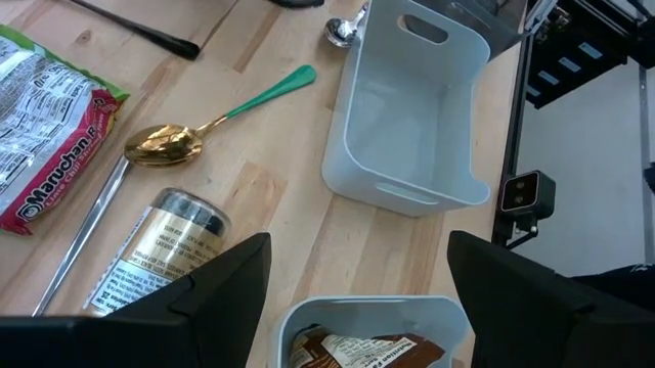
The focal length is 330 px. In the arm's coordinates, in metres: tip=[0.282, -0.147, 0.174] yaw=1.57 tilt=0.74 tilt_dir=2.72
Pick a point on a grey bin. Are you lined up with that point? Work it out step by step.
Grey bin: pixel (357, 313)
Spot straight below the gripper: (265, 274)
Offset right in the picture ≈ 0.067 m
Offset up in the picture ≈ -0.030 m
Picture right, in the arm's axes = (cos(yaw), sin(yaw)) = (cos(1.57), sin(1.57)) = (0.001, 1.000)
Picture up, in the arm's axes = (-sin(yaw), cos(yaw)) = (-1.000, 0.001)
Move = offset right · picture right + offset up · picture up = 0.067 · (0.001, 1.000) + (-0.030) · (-1.000, 0.001) = (0.030, 0.067) m
Target = tip + move = (0.282, -0.147) + (0.030, 0.067) = (0.312, -0.080) m
Length of the move = √(0.030² + 0.067²) = 0.073 m
Lined up (within 0.02 m)? 0.073 ≥ 0.02, so no
